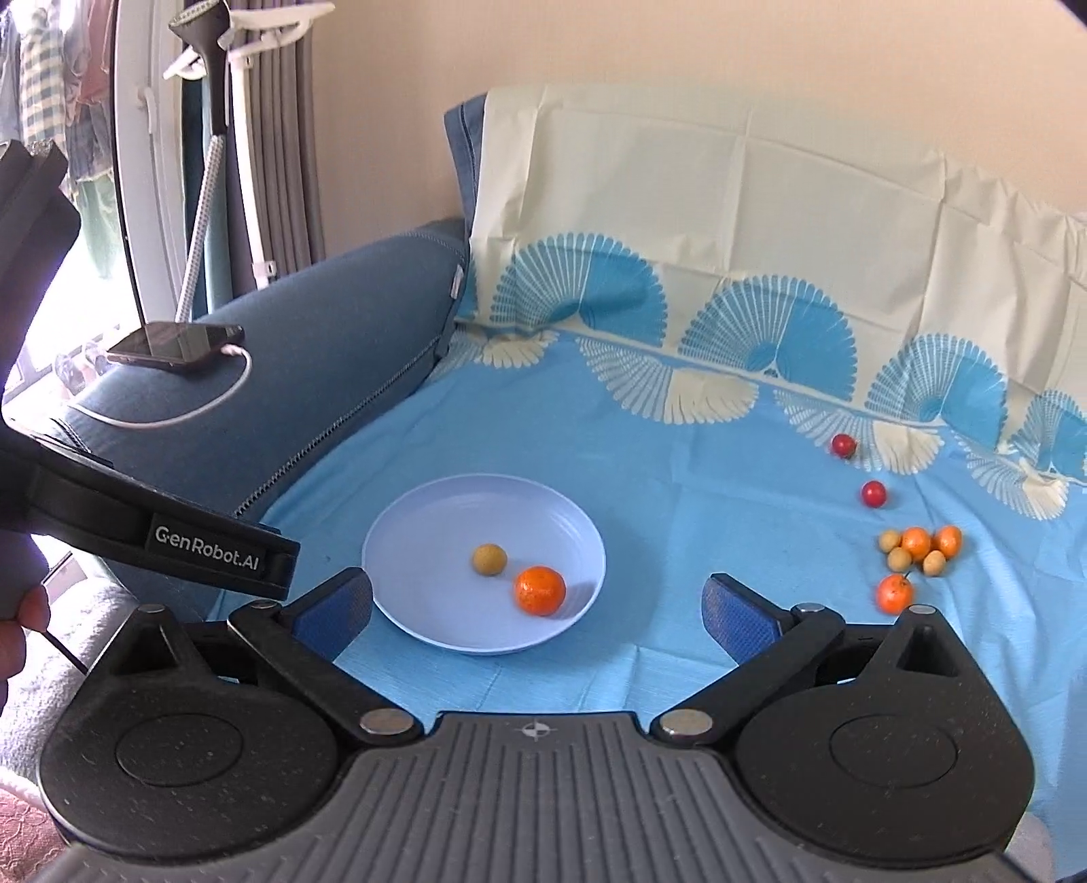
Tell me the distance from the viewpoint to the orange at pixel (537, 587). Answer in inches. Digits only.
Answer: 14.8
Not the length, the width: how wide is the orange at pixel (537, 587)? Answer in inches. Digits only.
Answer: 1.5
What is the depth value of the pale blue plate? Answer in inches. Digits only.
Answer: 17.0
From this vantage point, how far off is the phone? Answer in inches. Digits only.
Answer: 15.2
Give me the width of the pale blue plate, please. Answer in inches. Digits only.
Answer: 7.8
